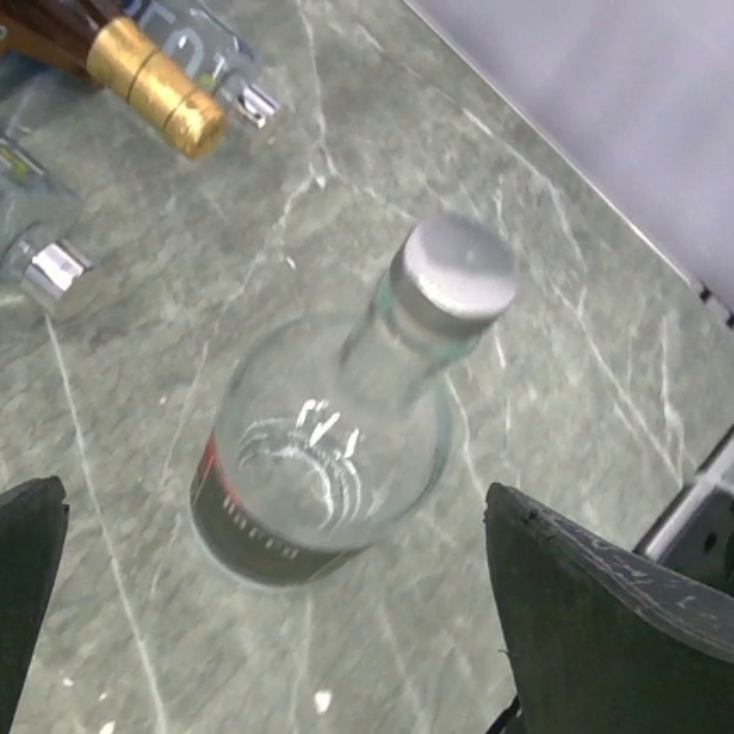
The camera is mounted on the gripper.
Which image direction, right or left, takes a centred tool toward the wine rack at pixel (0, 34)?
left
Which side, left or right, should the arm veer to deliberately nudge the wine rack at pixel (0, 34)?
left
